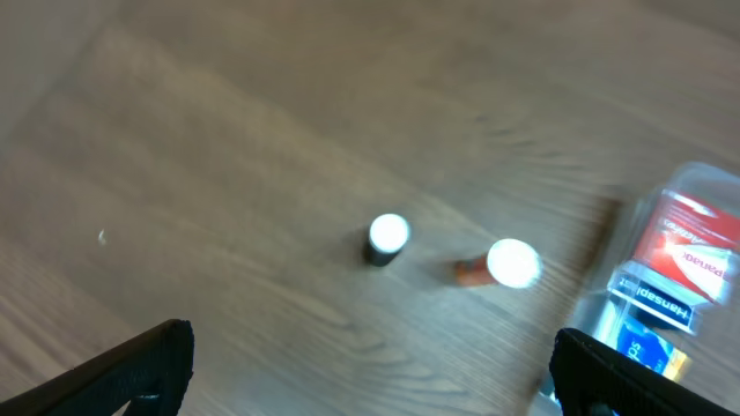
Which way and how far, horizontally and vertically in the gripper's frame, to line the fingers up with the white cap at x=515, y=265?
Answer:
Right by 4.1 in; down by 3.3 in
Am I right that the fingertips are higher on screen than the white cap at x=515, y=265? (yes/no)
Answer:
No
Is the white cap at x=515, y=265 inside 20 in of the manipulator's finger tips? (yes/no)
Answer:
Yes
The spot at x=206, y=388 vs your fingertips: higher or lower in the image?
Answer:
Lower
